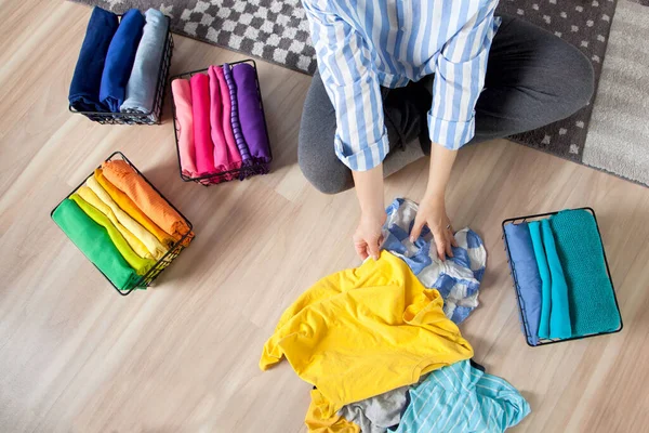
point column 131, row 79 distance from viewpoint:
1.97 m
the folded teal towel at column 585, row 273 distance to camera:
1.73 m
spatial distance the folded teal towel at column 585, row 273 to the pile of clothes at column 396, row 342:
0.49 m
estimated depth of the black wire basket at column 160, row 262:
1.88 m
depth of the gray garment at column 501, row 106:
1.75 m
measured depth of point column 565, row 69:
1.71 m
